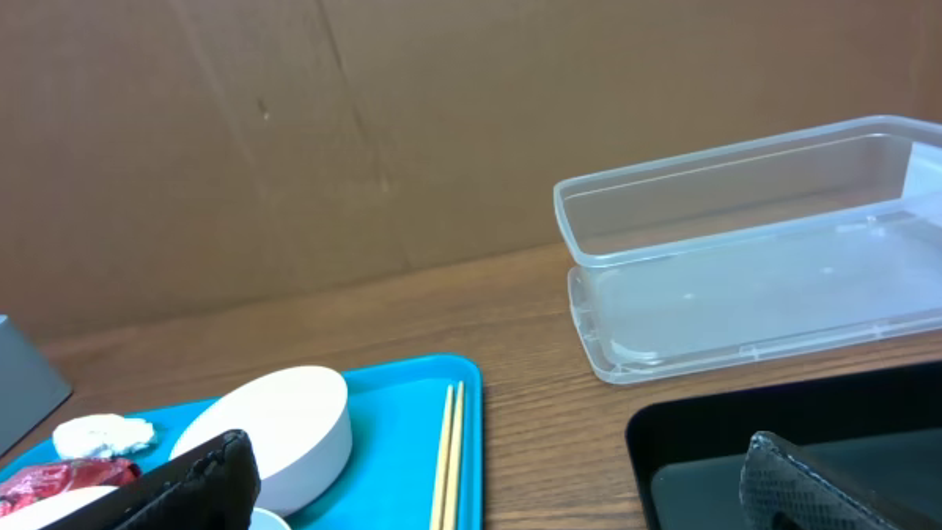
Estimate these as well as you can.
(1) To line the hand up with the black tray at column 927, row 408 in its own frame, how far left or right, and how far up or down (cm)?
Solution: Right 24.0 centimetres, then down 11.6 centimetres.
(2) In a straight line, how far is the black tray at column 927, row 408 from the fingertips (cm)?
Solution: Approximately 30.9 centimetres.
